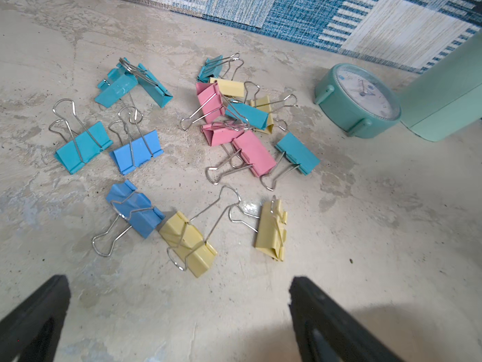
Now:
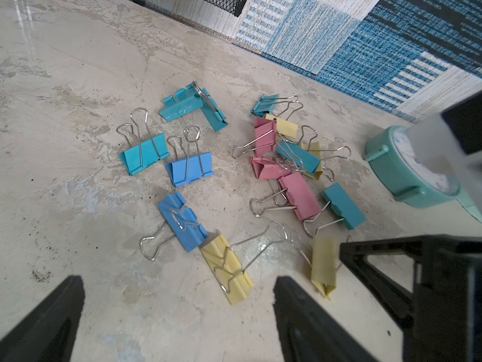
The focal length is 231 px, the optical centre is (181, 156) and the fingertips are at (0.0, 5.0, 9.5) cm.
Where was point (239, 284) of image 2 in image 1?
[200, 256]
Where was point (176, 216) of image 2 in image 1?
[126, 205]
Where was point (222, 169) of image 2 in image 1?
[172, 144]
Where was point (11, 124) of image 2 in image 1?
out of view
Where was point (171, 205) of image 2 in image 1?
[118, 196]
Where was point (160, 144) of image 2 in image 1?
[99, 133]
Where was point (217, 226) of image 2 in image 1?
[174, 204]
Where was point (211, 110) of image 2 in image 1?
[150, 85]
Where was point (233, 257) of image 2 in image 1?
[192, 231]
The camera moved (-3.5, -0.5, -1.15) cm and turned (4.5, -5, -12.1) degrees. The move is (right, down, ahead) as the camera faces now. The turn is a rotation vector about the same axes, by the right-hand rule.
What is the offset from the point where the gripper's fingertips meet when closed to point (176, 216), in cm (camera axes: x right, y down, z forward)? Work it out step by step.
Match in image 1: (126, 205)
Lens distortion: small
Corrected for the turn = (126, 205) rotated by (-4.5, 5, 12.1) degrees = (135, 212)
Parallax in x = 135 − 176 = -41 px
Pixels from centre = 135 − 181 = -46 px
Depth = (focal length × move right − pixels from centre × move ahead) / parallax = (231 × (-3.5) − (-46) × (-1.15)) / (-41) = (-808.5 − 52.9) / (-41) = -861.4 / (-41) = 21.0 cm
Right of the camera ≈ -0.4 cm
Down from the camera ≈ 5.2 cm
Offset = (right, down, depth) − fingertips = (-0.4, 5.2, 21.0) − (0.0, 5.0, 9.5) = (-0.4, 0.2, 11.5) cm
Would the fingertips close on that exact spot? no
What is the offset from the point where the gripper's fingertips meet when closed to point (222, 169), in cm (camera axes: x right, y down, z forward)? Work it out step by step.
Match in image 1: (172, 144)
Lens distortion: small
Corrected for the turn = (172, 144) rotated by (-4.5, 5, 12.1) degrees = (193, 163)
Parallax in x = 193 − 222 = -29 px
Pixels from centre = 193 − 181 = 12 px
Depth = (focal length × move right − pixels from centre × move ahead) / parallax = (231 × (-3.5) − 12 × (-1.15)) / (-29) = (-808.5 − (-13.8)) / (-29) = -794.7 / (-29) = 27.4 cm
Right of the camera ≈ 4.8 cm
Down from the camera ≈ 1.4 cm
Offset = (right, down, depth) − fingertips = (4.8, 1.4, 27.4) − (0.0, 5.0, 9.5) = (4.8, -3.6, 17.9) cm
Would the fingertips close on that exact spot? no
